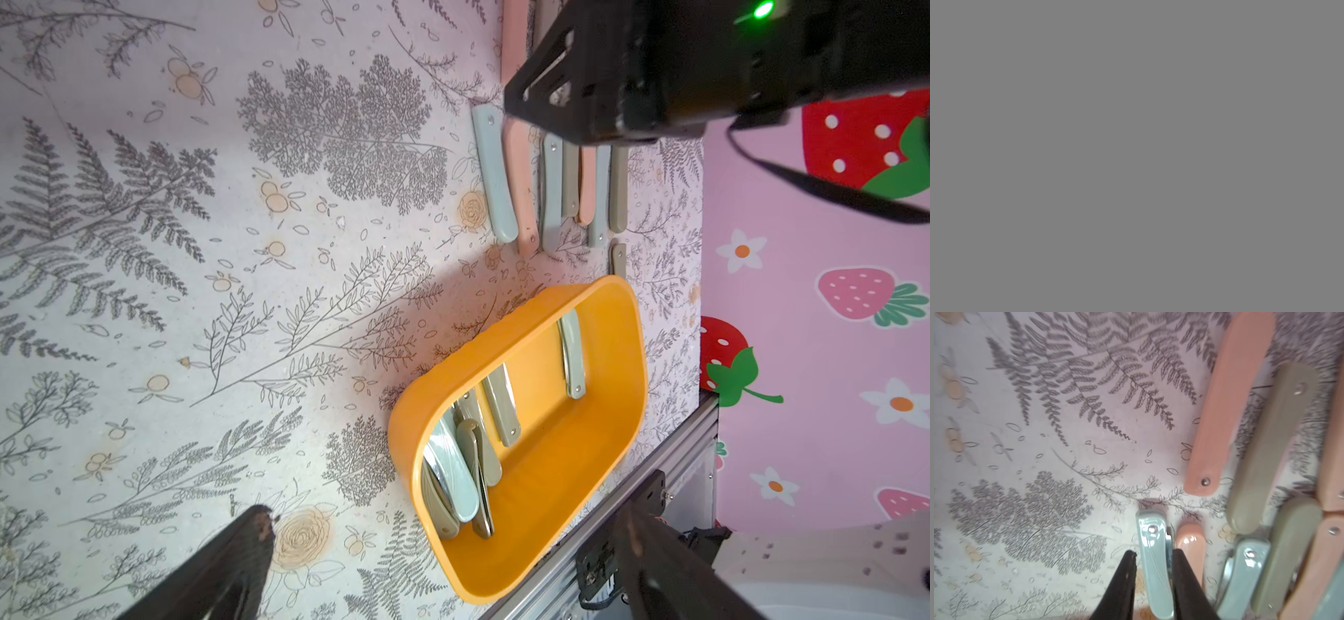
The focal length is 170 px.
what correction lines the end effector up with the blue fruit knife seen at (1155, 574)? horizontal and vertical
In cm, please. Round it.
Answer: right: 0; down: 4
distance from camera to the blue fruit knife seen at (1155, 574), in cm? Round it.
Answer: 13
